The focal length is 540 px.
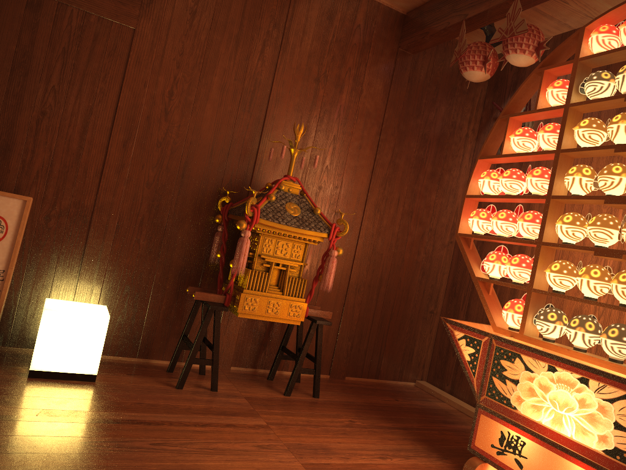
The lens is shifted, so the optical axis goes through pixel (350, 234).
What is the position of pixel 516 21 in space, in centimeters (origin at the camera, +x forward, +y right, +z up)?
(252, 77, 100)

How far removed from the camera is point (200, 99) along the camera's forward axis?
312 cm

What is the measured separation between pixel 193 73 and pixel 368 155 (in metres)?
1.22

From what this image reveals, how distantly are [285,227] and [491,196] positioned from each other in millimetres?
1101

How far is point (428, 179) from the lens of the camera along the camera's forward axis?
3887 millimetres

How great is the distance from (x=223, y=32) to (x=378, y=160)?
126cm

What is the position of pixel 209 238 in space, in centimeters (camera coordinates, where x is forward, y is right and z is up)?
(320, -83, -2)

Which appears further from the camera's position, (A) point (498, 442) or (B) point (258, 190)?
(B) point (258, 190)

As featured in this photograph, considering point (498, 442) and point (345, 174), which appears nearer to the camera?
point (498, 442)

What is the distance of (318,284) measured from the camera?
3545mm

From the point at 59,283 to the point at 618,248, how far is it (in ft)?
9.71

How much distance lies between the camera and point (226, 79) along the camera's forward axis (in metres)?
3.18

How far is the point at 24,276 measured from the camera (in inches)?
109

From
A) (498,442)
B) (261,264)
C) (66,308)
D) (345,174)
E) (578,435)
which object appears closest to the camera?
(578,435)

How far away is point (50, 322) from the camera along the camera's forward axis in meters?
2.45

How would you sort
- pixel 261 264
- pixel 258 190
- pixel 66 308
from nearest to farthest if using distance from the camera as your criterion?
pixel 66 308, pixel 261 264, pixel 258 190

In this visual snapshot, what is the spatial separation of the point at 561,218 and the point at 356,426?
1419 mm

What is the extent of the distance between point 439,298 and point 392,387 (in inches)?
29.0

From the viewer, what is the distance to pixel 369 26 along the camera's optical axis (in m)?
3.59

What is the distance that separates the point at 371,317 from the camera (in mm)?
3750

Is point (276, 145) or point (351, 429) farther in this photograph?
point (276, 145)

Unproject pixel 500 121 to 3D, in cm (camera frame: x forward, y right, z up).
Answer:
(295, 82, 62)

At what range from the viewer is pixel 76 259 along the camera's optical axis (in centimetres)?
288
